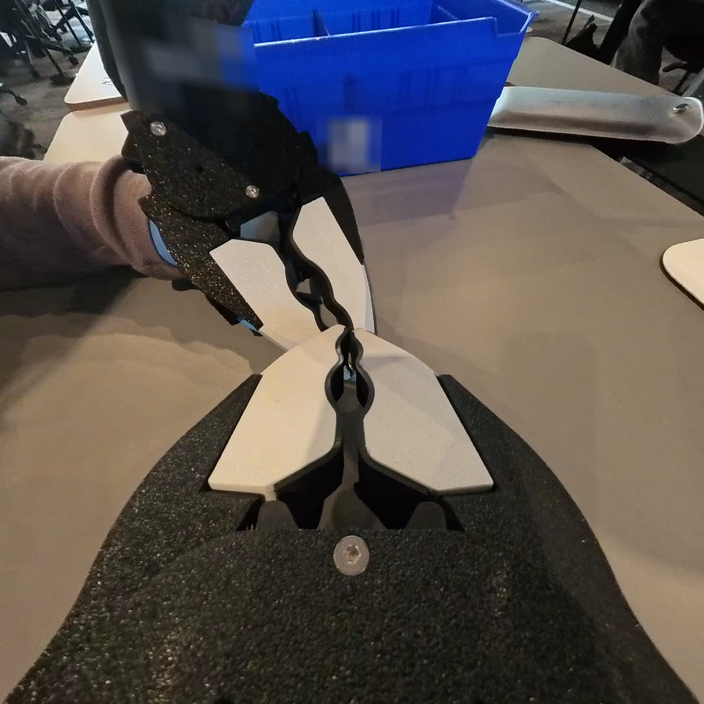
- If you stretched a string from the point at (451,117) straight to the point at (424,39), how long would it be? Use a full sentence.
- The distance separating the point at (451,117) and the point at (424,39) is roughly 6.7 cm.
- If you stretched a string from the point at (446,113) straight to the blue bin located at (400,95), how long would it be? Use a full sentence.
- The distance separating the point at (446,113) and the blue bin located at (400,95) is roughly 4.9 cm.
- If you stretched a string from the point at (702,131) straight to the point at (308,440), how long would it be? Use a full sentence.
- The distance separating the point at (702,131) and the point at (308,440) is roughly 53.0 cm.
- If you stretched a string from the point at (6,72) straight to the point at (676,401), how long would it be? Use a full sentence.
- The distance separating the point at (6,72) and the point at (676,401) is roughly 513.0 cm.
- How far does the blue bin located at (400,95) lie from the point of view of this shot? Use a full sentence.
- The camera sees the blue bin located at (400,95) at a depth of 24.4 cm.
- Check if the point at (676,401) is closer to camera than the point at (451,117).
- yep
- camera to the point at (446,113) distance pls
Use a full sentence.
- The point at (446,113) sits 26.4 cm from the camera.
